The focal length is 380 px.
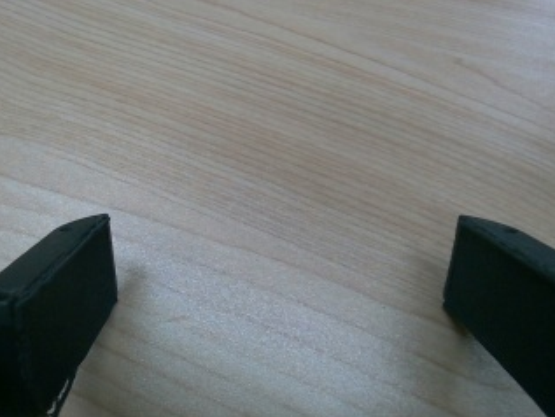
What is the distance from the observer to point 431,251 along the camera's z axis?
109 mm

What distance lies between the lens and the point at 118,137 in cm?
11.9

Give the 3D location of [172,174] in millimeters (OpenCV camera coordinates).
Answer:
(-32, -10, 115)

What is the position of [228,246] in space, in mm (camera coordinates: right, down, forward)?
(-14, 10, 105)

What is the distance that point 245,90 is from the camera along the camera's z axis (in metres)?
0.132

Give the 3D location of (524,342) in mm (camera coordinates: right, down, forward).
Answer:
(42, 23, 69)

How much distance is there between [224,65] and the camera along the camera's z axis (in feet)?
0.450

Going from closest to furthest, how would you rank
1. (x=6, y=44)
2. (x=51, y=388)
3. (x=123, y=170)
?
1. (x=51, y=388)
2. (x=123, y=170)
3. (x=6, y=44)

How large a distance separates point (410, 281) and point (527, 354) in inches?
1.47

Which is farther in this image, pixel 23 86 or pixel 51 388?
pixel 23 86

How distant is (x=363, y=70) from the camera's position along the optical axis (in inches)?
5.52

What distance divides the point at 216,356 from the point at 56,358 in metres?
0.039

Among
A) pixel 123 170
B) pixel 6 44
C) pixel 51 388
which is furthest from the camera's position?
pixel 6 44

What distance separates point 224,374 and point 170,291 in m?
0.025

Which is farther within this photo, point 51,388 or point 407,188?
point 407,188

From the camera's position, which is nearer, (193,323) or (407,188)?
(193,323)

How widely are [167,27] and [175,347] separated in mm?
119

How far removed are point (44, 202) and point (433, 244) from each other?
0.371ft

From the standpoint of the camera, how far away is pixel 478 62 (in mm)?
146

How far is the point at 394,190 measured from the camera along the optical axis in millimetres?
118

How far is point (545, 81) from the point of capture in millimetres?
143

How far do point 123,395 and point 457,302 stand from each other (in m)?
0.081

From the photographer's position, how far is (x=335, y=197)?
0.115m
